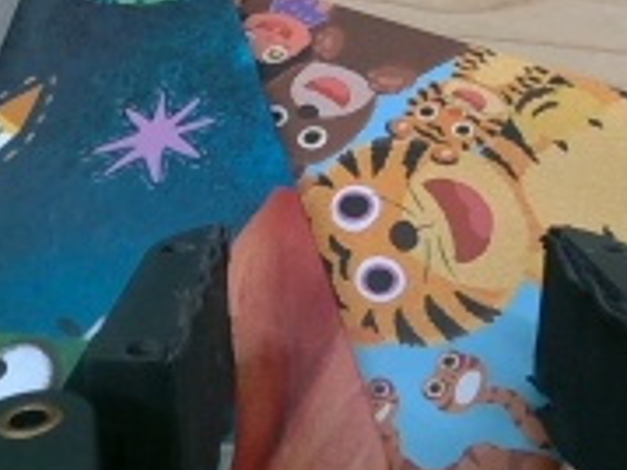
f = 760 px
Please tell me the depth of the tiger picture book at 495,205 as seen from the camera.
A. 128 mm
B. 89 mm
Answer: A
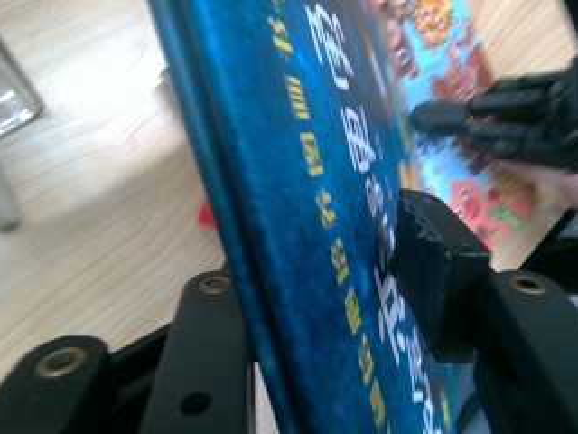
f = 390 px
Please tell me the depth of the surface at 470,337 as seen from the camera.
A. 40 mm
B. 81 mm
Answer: B
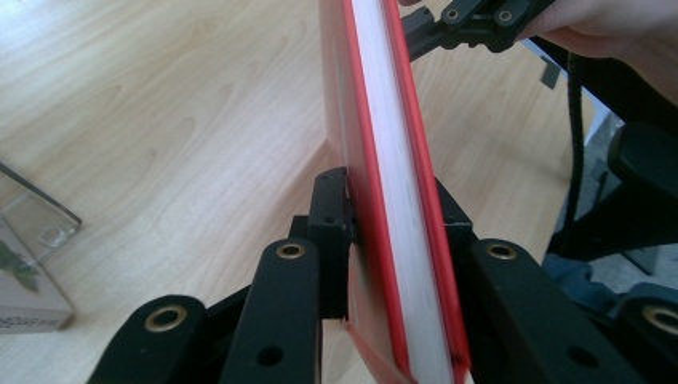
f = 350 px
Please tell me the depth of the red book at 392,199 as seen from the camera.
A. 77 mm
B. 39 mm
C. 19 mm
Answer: A
